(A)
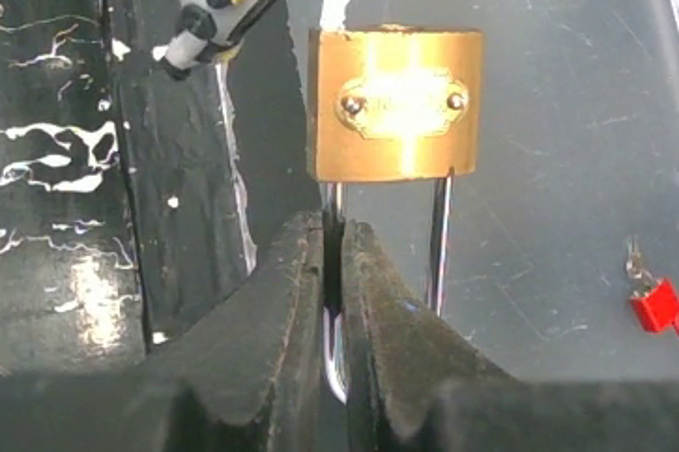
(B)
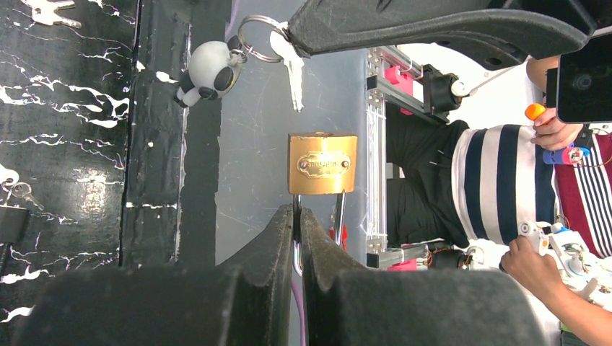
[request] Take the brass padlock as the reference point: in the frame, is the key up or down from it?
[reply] Up.
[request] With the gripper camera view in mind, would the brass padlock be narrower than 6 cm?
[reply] Yes.
